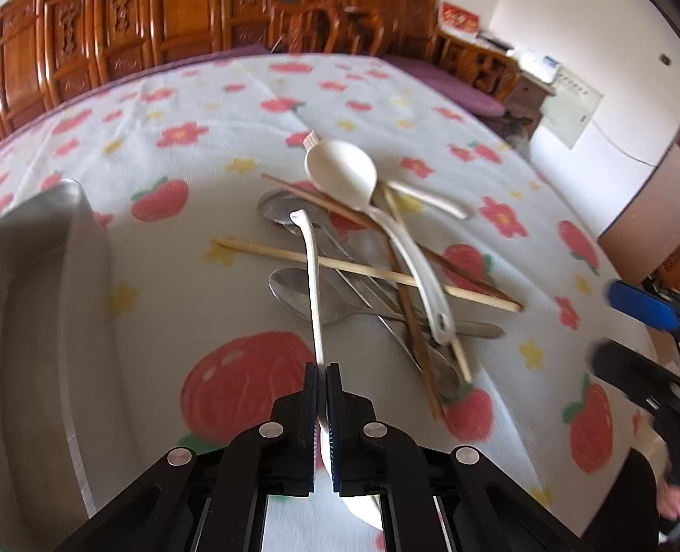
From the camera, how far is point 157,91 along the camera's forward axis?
1.051ft

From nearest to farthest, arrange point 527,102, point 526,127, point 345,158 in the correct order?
point 345,158 < point 527,102 < point 526,127

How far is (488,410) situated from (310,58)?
62.2 cm

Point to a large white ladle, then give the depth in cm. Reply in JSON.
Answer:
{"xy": [345, 172], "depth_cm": 21.9}

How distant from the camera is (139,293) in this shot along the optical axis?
146mm

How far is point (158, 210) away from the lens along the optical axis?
7.24 inches

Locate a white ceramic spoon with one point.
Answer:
(312,280)

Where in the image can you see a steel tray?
(30, 337)

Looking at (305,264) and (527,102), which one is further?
(527,102)

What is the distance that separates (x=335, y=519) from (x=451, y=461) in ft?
0.265

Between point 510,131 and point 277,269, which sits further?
point 510,131

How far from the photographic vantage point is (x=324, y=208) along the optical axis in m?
0.195

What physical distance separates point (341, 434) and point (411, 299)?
0.359 feet

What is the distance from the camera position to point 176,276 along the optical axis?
157 mm

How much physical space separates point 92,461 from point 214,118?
32.4cm

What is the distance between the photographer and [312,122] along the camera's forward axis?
288mm

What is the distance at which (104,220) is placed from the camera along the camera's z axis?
0.562 feet

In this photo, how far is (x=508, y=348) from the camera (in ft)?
0.560

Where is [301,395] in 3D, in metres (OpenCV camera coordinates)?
(-0.013, 0.040, 0.093)

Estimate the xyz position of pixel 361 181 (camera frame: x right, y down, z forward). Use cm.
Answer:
(1.7, -7.3, 21.9)
